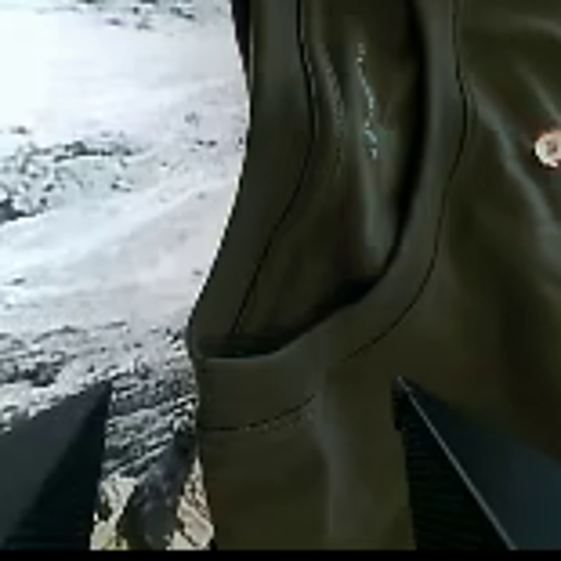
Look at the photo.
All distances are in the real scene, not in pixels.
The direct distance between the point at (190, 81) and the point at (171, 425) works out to 12 centimetres.
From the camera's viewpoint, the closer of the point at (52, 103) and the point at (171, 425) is the point at (52, 103).
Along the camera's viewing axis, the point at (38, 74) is 25 centimetres out.
